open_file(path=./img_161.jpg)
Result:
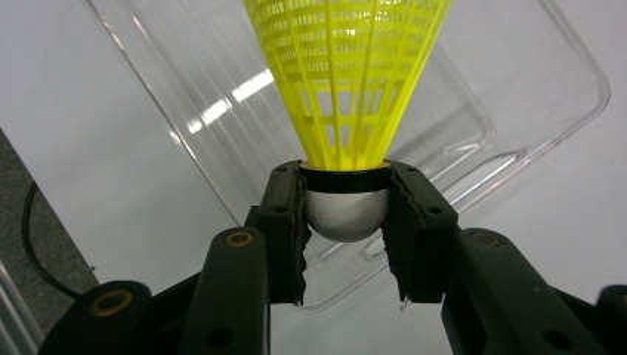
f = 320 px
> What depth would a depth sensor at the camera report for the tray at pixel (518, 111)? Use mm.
approx. 203 mm
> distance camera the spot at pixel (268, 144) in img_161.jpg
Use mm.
approx. 194 mm
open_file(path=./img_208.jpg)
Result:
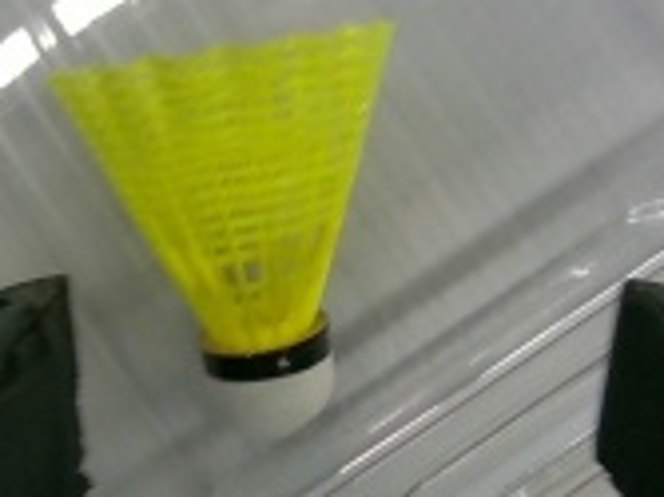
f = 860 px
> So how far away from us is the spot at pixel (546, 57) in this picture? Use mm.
approx. 201 mm
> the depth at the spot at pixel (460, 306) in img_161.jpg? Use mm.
approx. 69 mm
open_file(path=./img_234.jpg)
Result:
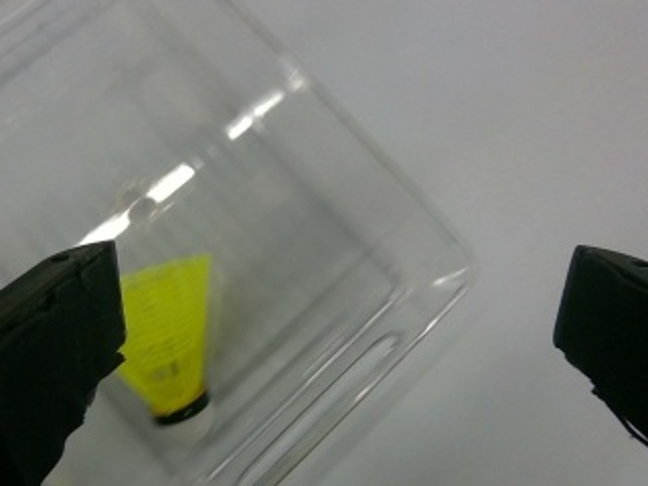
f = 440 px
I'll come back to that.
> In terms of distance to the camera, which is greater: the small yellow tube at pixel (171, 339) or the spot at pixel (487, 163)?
the spot at pixel (487, 163)
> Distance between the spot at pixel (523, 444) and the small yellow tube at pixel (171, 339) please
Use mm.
approx. 182 mm
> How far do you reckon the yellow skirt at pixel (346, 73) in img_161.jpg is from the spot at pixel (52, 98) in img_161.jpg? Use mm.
approx. 198 mm
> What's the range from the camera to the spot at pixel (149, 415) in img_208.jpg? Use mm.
approx. 189 mm
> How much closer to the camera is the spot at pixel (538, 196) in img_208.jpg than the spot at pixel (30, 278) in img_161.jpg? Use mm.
626 mm
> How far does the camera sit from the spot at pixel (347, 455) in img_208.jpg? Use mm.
approx. 194 mm
